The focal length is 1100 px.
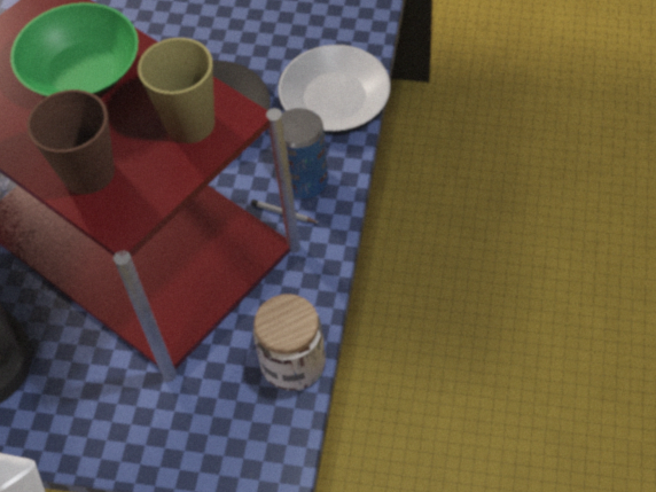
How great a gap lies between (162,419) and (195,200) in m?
0.318

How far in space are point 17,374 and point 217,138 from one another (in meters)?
0.402

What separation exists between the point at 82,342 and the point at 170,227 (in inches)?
7.61

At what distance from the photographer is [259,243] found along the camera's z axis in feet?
4.794

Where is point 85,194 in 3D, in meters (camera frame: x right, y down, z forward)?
(-0.260, -0.055, 1.190)

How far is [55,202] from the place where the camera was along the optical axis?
1.187m

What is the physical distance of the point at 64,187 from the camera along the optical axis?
119.7cm

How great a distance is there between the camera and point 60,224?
4.908ft

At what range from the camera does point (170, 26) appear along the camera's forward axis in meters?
1.699

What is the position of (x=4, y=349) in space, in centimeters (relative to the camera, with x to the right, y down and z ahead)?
(-38.2, 12.2, 131.1)

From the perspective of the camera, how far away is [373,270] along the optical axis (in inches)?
85.34

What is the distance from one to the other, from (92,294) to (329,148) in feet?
1.269

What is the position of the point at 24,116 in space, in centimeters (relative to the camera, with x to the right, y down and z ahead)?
(-34.1, -14.6, 125.4)

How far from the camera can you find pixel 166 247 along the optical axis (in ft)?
4.811

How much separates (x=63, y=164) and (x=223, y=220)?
1.241 feet

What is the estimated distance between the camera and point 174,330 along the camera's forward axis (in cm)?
139.7

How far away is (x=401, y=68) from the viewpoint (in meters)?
2.397
